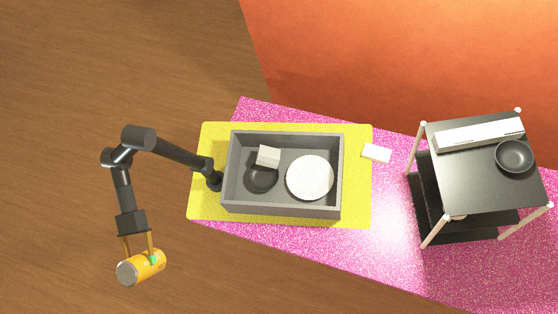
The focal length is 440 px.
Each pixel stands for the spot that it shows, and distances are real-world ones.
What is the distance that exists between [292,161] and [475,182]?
650mm

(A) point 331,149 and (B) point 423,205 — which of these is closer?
(B) point 423,205

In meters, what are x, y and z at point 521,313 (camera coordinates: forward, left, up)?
(1.248, -0.694, -0.446)

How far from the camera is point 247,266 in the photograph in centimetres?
222.6

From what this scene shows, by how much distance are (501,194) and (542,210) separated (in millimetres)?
107

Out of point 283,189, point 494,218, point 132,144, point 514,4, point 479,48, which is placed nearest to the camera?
point 132,144

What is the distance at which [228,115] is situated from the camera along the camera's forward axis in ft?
8.461

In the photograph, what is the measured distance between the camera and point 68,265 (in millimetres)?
2377

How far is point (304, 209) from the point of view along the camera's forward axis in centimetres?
134.9

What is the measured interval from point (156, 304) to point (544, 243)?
1761mm

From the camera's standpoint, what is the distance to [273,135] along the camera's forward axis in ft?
4.791

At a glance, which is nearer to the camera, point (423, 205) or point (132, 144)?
point (132, 144)

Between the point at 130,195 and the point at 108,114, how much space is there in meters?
1.786

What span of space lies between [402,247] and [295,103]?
2.968 feet

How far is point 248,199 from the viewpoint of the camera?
1502 mm

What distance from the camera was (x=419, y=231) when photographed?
54.00 inches

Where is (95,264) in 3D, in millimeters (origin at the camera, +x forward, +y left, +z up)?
(2356, 991, -580)

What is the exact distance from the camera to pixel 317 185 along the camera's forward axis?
4.847 feet

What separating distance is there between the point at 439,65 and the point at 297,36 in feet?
1.611

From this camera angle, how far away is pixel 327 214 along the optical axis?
1.370 meters

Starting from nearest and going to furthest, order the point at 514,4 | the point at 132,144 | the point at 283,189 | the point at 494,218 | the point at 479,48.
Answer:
the point at 132,144
the point at 514,4
the point at 494,218
the point at 479,48
the point at 283,189

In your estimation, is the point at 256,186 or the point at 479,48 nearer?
the point at 479,48

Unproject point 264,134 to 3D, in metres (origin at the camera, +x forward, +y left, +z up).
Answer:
(1.458, 0.047, 0.076)
